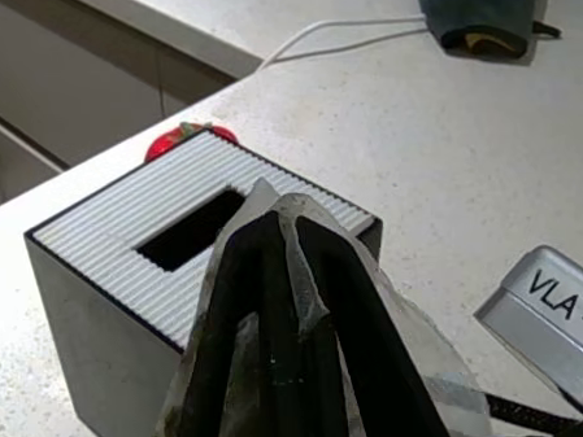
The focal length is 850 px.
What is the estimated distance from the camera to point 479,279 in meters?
0.613

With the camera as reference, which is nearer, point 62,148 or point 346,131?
point 346,131

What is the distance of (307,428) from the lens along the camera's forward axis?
0.293 feet

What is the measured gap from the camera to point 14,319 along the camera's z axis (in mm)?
587

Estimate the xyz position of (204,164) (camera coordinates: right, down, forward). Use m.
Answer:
(-0.049, -0.029, 0.472)

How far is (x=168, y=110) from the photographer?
3.523 feet

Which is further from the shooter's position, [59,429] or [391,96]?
[391,96]

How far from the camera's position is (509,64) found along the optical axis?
0.831 metres

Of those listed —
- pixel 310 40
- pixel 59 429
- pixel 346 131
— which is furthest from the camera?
pixel 310 40

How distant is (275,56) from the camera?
2.798 ft

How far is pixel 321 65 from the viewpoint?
0.838m

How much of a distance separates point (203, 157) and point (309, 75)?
37.0 cm

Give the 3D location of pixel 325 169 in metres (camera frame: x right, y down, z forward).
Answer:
(0.027, -0.039, 0.714)

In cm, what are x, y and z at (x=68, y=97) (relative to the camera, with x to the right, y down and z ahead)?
(-33.4, -17.9, 126.2)

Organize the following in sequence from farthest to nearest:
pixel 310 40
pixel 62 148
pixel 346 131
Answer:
1. pixel 62 148
2. pixel 310 40
3. pixel 346 131

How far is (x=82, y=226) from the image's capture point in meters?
0.431

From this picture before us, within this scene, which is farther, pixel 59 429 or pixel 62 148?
pixel 62 148

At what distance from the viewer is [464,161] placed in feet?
2.364

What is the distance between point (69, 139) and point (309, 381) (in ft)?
4.273

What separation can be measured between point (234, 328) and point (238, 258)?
0.036ft

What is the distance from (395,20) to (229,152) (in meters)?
0.478

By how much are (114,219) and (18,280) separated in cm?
21.9

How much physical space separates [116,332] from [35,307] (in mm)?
219
